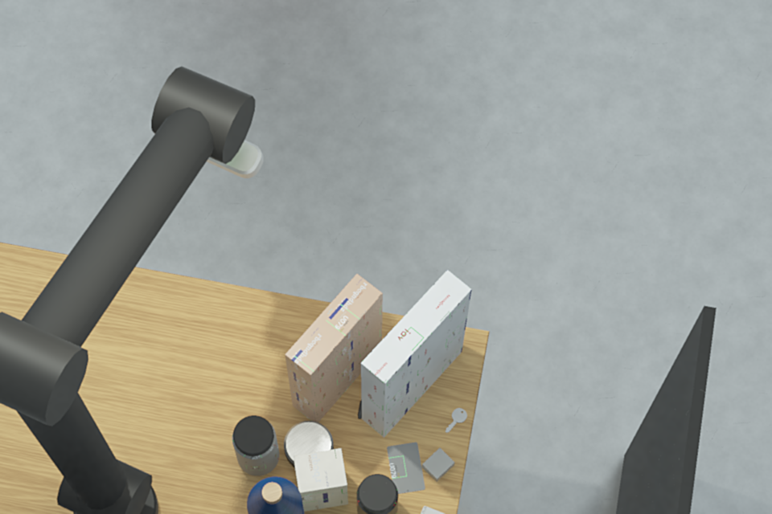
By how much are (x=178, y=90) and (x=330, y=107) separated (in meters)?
1.48

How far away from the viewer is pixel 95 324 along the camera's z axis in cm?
222.2

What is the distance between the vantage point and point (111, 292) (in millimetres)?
2242

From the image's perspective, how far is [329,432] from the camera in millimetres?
2926

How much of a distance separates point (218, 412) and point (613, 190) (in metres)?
1.27

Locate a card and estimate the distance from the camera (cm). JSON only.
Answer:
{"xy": [406, 467], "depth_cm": 293.7}

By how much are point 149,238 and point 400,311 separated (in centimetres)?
147.6

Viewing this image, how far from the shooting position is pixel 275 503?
2611 millimetres

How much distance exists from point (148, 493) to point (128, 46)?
1482 mm

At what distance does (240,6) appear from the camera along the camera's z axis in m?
4.02

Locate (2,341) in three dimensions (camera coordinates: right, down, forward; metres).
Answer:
(-0.478, 0.105, 2.111)

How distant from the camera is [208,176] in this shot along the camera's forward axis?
385.7 centimetres

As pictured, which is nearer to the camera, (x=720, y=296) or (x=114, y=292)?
(x=114, y=292)

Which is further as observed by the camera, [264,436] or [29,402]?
[264,436]

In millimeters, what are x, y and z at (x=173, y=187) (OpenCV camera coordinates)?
(-296, -97, 2363)

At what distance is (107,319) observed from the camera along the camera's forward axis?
3.03 metres

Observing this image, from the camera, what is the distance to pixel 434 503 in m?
2.92

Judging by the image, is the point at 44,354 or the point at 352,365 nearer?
the point at 44,354
